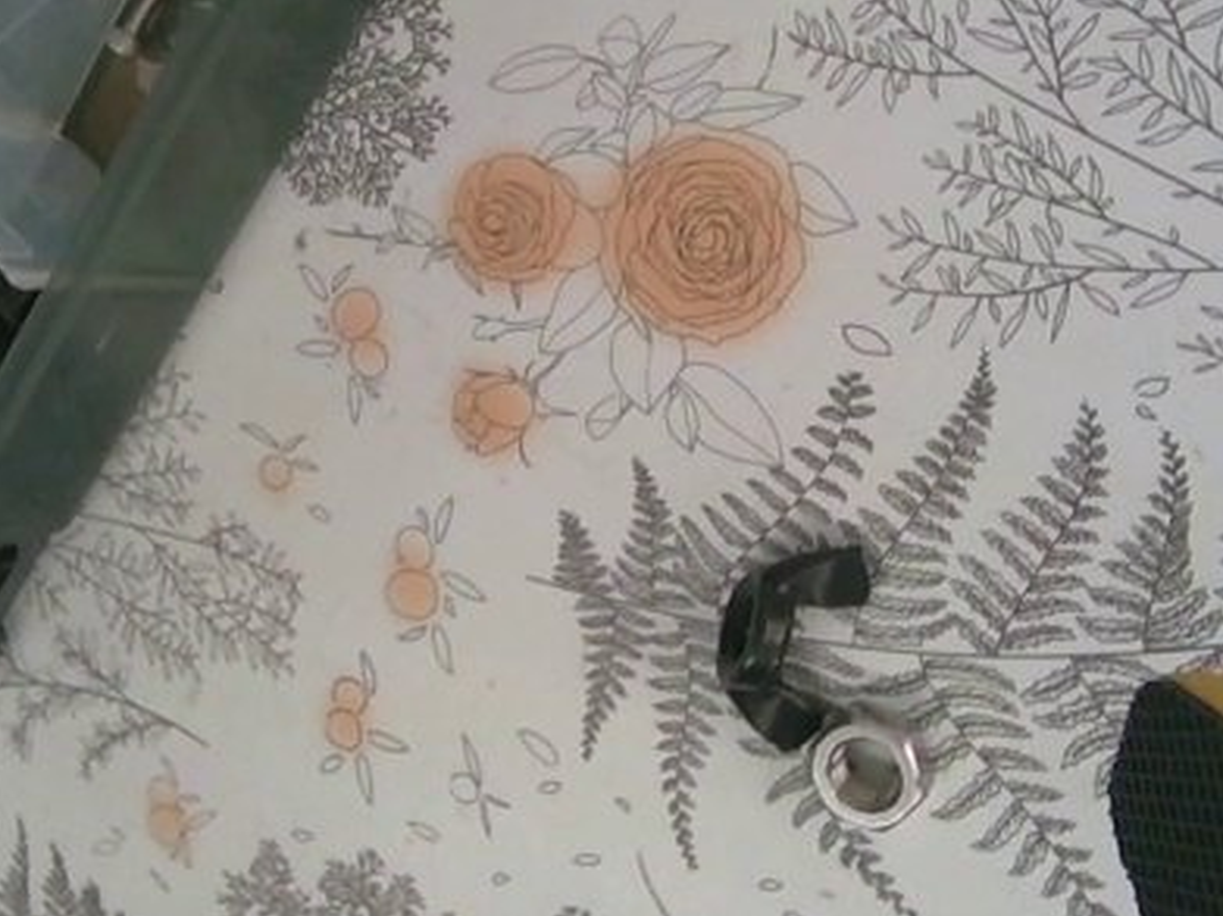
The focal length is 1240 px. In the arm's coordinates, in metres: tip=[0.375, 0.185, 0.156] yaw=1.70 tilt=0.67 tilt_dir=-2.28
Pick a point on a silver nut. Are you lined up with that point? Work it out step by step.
Silver nut: pixel (867, 770)
Going straight down, the gripper lands at: (905, 498)
Gap right in the image ≈ -0.006 m
Gap up in the image ≈ -0.049 m
Image right, in the arm's axes = (cos(yaw), sin(yaw)) = (cos(1.70), sin(1.70)) = (-0.129, 0.992)
Image up, in the arm's axes = (-sin(yaw), cos(yaw)) = (-0.992, -0.129)
Move = gap right × image right + gap up × image up = -0.006 × (-0.129, 0.992) + (-0.049) × (-0.992, -0.129) = (0.049, 0.000) m
Target = tip + move = (0.375, 0.185) + (0.049, 0.000) = (0.424, 0.185) m
Distance to move = √(0.049² + 0.000²) = 0.049 m
Lined up (within 0.02 m)? 0.049 ≥ 0.02, so no
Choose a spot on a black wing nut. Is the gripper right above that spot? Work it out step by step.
Black wing nut: pixel (786, 633)
Going straight down, the gripper lands at: (905, 498)
Gap right in the image ≈ -0.018 m
Gap up in the image ≈ -0.023 m
Image right, in the arm's axes = (cos(yaw), sin(yaw)) = (cos(1.70), sin(1.70)) = (-0.129, 0.992)
Image up, in the arm's axes = (-sin(yaw), cos(yaw)) = (-0.992, -0.129)
Move = gap right × image right + gap up × image up = -0.018 × (-0.129, 0.992) + (-0.023) × (-0.992, -0.129) = (0.025, -0.015) m
Target = tip + move = (0.375, 0.185) + (0.025, -0.015) = (0.400, 0.170) m
Distance to move = √(0.025² + (-0.015)²) = 0.029 m
Lined up (within 0.02 m)? 0.029 ≥ 0.02, so no
